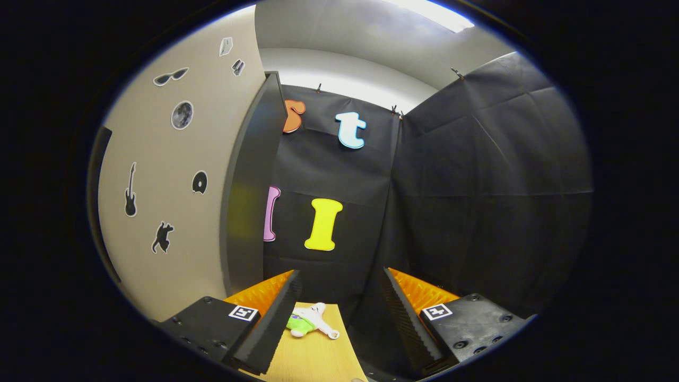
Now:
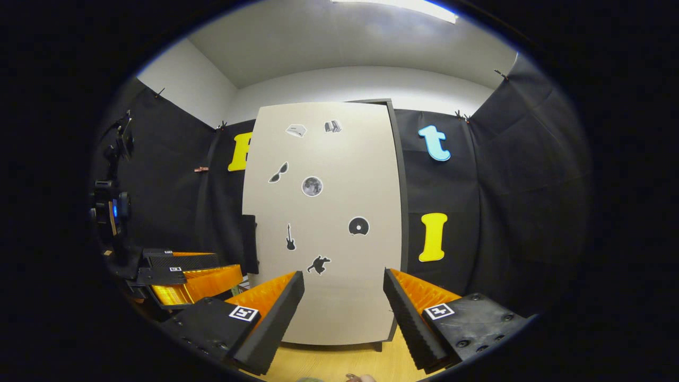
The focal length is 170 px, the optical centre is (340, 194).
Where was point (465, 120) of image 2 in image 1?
[399, 116]
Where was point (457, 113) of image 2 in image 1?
[393, 108]
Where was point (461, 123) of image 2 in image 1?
[392, 118]
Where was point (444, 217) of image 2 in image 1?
[339, 206]
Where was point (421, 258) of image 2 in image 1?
[307, 244]
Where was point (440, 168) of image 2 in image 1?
[348, 156]
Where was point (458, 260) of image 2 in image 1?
[350, 254]
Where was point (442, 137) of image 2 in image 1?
[362, 125]
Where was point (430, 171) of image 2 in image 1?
[336, 156]
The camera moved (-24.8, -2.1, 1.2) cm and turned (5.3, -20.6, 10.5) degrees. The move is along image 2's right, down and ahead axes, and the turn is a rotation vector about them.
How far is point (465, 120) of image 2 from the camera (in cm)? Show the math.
In image 1: (399, 116)
Lens distortion: too large to triangulate
Depth by eye ≈ 85.3 cm
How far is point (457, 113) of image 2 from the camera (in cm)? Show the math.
In image 1: (393, 108)
Lens distortion: too large to triangulate
Depth by eye ≈ 89.1 cm
